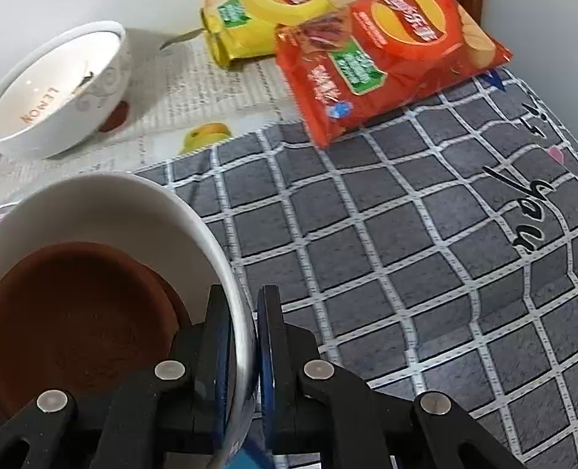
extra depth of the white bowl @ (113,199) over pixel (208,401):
5 cm.
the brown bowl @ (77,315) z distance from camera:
11 cm.
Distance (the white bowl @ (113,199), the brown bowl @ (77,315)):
4 cm.
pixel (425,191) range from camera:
25 cm.
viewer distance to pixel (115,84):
31 cm.
